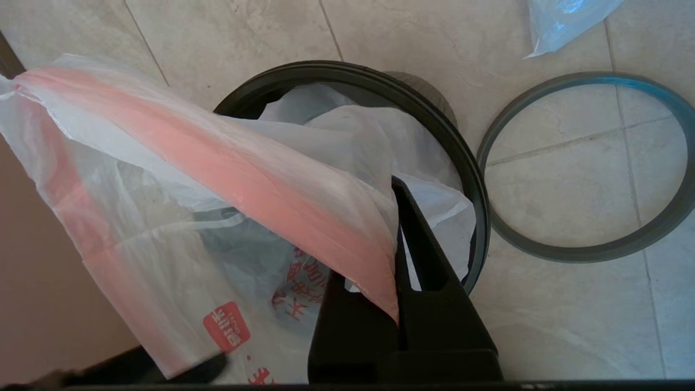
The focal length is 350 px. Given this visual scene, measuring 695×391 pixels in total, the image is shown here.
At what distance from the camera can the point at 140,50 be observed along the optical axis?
0.58 m

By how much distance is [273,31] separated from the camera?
49.4 cm

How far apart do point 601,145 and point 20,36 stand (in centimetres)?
99.3

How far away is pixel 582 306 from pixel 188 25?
74.7cm

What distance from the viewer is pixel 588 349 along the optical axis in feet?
1.81

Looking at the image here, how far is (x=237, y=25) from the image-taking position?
0.51 m

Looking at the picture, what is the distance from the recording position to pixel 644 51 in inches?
15.19

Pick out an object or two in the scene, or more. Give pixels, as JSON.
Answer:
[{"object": "bin", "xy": [467, 180]}, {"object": "new bag", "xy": [179, 227]}, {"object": "grey hoop", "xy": [592, 250]}]

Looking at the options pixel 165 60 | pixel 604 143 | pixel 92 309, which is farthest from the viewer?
pixel 92 309

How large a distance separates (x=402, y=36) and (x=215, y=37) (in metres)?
0.28

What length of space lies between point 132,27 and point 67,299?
20.22 inches

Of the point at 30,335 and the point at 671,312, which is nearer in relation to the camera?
the point at 671,312

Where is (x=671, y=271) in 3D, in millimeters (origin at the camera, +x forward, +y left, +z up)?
(467, -439, -103)

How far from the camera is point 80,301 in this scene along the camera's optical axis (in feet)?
2.20

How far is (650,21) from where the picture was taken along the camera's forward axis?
14.76 inches

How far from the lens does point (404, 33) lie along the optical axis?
45.5cm

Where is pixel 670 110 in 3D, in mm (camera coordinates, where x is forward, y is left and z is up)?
(400, -375, 100)

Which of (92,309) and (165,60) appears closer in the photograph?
(165,60)
